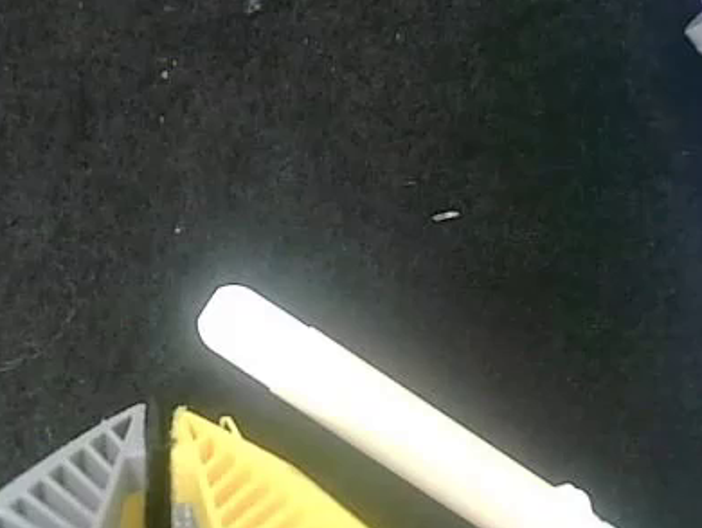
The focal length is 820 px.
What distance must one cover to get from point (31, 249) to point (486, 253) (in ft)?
0.260

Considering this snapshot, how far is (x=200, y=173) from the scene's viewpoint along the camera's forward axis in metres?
0.140

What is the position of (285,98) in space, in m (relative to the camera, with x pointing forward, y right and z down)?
(0.145, -0.012, -0.029)

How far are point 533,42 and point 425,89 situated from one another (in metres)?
0.022

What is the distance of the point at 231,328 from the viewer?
13.3cm

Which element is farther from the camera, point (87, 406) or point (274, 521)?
point (87, 406)

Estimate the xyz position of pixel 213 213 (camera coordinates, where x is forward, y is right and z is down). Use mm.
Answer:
(140, -24, -9)

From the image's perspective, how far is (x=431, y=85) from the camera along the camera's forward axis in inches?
5.93

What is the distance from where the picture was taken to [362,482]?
14.1 cm

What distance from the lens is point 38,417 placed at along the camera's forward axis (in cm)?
13.1

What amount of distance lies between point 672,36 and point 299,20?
0.069 m

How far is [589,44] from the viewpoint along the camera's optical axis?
157mm

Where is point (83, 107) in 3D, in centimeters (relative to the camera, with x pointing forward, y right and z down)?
(13.8, -4.6, -2.7)

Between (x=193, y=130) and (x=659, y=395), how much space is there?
0.094 meters

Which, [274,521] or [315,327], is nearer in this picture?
[274,521]

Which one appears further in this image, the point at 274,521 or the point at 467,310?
the point at 467,310

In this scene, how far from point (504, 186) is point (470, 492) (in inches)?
2.12

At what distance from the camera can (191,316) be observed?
138 mm

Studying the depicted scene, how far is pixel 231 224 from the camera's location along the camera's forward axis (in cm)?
14.1

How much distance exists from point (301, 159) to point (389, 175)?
1.6 centimetres

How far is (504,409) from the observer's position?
147mm
